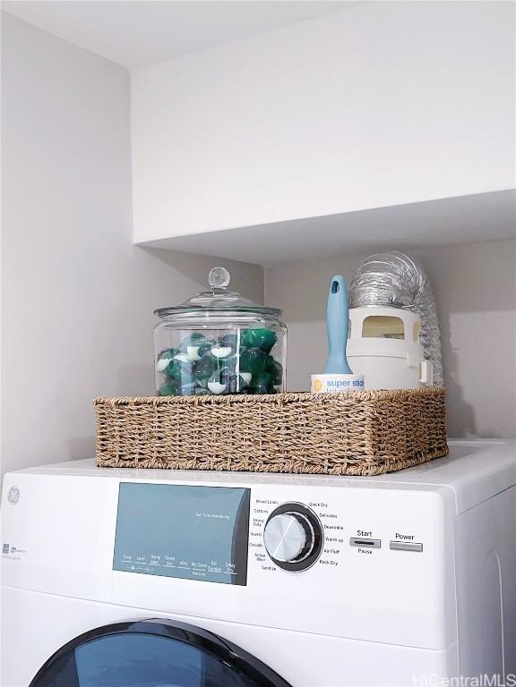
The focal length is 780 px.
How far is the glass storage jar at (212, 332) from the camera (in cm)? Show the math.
Endpoints: (153, 331), (287, 331)
Actual size: about 23.5 cm
Apparent size = 287 - 153 = 134 px
Depth = focal length * actual size / apparent size = 780 * 23.5 / 134 = 136.8 cm
